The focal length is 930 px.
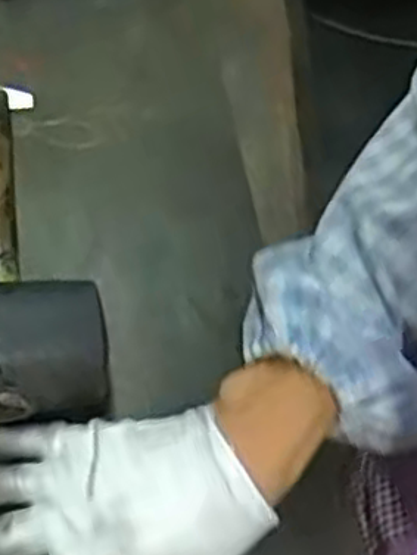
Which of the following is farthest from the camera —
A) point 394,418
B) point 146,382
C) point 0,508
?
point 146,382

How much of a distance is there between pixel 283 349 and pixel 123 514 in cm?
10.6

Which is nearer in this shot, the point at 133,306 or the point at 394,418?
the point at 394,418

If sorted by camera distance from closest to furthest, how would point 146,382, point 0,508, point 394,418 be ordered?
point 394,418, point 0,508, point 146,382

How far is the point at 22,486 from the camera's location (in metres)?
0.469

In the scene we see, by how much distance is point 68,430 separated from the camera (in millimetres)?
478

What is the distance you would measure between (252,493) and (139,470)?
0.176 feet

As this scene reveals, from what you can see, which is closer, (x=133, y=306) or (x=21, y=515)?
(x=21, y=515)

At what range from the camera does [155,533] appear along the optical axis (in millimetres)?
427

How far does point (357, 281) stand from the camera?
45.7 cm

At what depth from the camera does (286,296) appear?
44.7 cm

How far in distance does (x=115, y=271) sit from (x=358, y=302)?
169 millimetres

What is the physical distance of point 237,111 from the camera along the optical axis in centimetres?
64.8

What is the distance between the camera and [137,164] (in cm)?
61.1

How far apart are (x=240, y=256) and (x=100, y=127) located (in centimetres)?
13.0

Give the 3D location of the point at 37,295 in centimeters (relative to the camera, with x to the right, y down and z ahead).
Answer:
(-9.1, 0.9, 48.9)

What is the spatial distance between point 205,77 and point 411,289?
270 millimetres

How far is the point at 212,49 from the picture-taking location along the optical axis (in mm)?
675

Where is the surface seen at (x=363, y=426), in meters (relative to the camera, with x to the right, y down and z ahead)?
(0.071, 0.069, 0.445)

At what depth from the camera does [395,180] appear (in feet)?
1.547

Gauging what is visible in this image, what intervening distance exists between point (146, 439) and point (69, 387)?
54 millimetres

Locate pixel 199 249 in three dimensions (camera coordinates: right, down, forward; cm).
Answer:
(-0.6, -1.8, 59.2)

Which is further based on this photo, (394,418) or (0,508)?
(0,508)
